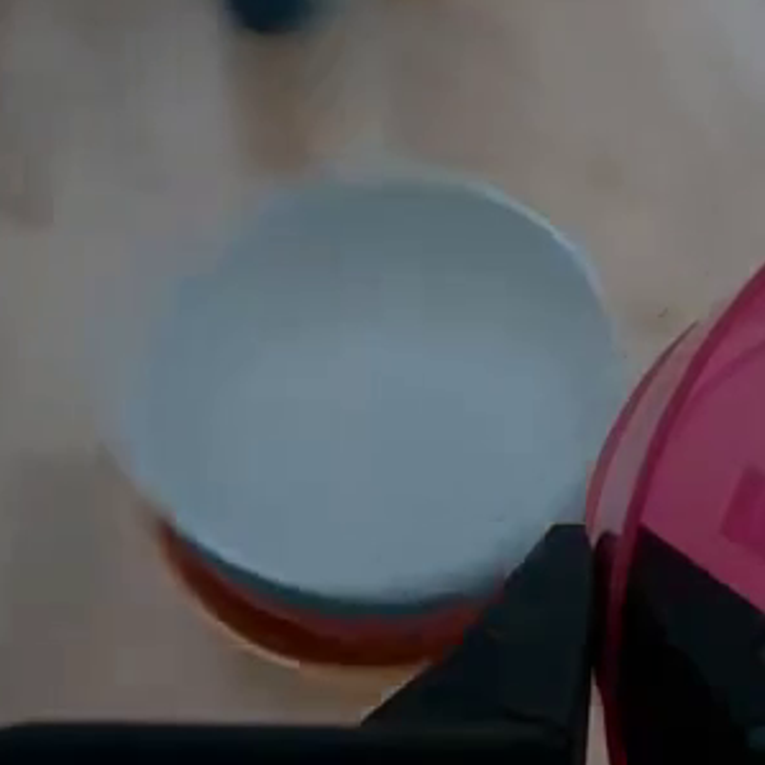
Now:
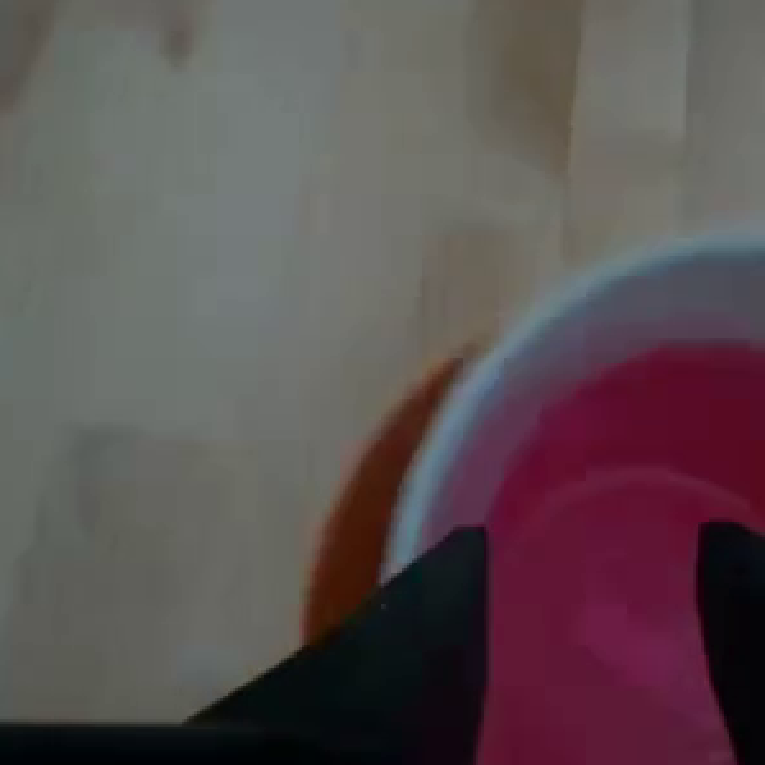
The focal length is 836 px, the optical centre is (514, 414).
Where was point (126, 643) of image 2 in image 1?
out of view
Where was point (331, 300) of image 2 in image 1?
[6, 257]
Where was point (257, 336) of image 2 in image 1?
out of view
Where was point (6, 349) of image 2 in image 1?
out of view
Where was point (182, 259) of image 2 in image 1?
out of view
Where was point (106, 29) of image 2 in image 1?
out of view
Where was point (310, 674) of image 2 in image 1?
on the gripper
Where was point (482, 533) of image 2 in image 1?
on the gripper
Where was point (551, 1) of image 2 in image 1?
out of view
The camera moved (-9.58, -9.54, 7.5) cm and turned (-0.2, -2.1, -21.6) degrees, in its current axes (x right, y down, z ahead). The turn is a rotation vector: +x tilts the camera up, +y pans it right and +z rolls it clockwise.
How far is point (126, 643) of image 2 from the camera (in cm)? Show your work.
Match in image 1: out of view, so can't triangulate
Estimated depth ≈ 21.0 cm
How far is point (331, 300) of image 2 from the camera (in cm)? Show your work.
Match in image 1: (6, 257)
Lens distortion: small
Without the rotation = (6, 257) rotated by (0.2, 2.1, 21.6) degrees = (137, 90)
Parallax in y = 90 - 300 = -210 px
Pixels from centre = 90 - 414 = -324 px
Depth = (focal length × move down - pixels from centre × move ahead) / parallax = (836 × (-9.54) - (-324) × 7.5) / (-210) = (-7975.44 - (-2430)) / (-210) = -5545.44 / (-210) = 26.4 cm
